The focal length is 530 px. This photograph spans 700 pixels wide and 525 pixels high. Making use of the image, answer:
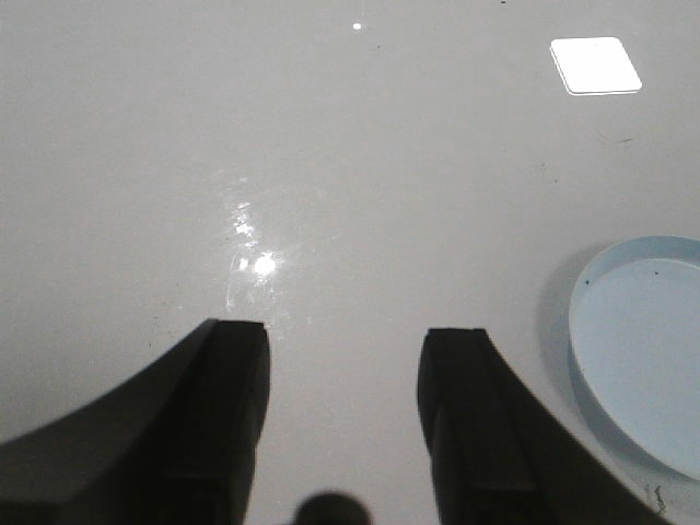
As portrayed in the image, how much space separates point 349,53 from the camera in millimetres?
567

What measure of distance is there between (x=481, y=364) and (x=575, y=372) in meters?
0.32

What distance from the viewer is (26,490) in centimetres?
6.0

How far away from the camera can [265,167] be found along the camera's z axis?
18.85 inches

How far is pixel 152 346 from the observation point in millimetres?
386

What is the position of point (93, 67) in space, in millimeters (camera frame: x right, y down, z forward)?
(-256, -170, 538)

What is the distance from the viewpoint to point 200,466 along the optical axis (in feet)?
0.26

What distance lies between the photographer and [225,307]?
0.40m

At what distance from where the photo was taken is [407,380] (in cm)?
38.1

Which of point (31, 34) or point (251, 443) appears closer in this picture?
point (251, 443)

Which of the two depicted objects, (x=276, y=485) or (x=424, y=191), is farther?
(x=424, y=191)

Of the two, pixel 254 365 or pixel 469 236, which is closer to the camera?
pixel 254 365

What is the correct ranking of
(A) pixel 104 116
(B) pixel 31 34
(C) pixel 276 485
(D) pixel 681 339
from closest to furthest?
(C) pixel 276 485
(D) pixel 681 339
(A) pixel 104 116
(B) pixel 31 34

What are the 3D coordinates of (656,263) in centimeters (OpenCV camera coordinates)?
(24.7, 2.0, 43.7)

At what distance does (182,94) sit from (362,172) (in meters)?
0.20

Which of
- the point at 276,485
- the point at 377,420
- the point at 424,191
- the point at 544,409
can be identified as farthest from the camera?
the point at 424,191

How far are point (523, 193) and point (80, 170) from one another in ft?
1.27

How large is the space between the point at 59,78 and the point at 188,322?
11.92 inches

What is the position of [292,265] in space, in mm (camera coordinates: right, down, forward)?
(-46, 22, 426)

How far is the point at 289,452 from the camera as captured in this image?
35.2 centimetres

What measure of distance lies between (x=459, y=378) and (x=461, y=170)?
1.342ft

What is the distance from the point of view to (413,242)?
1.453 ft

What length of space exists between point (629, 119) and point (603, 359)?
262 mm
